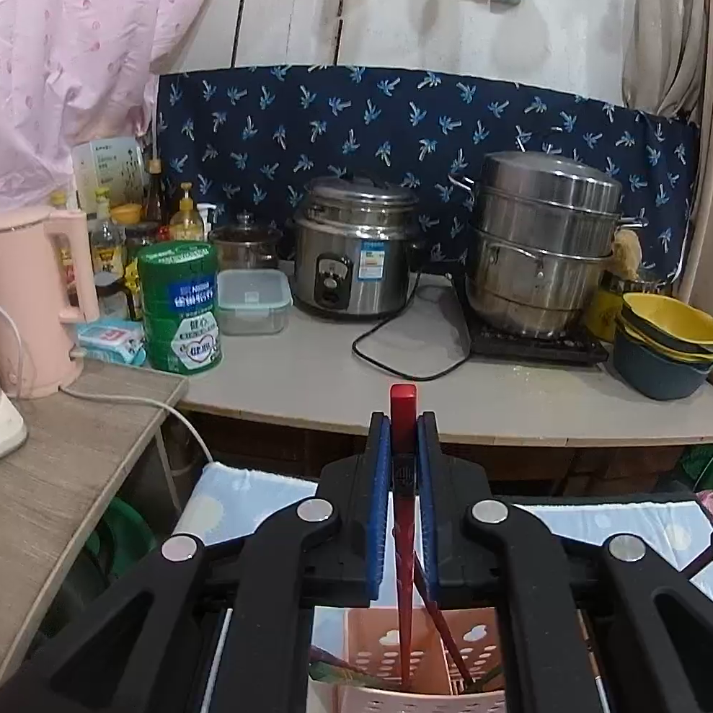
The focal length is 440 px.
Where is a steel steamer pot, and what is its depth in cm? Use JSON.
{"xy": [547, 216], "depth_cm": 70.4}
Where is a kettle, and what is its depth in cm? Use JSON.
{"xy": [42, 311], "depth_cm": 43.6}
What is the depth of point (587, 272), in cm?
75.9
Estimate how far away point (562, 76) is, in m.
1.035
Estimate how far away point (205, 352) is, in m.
0.628
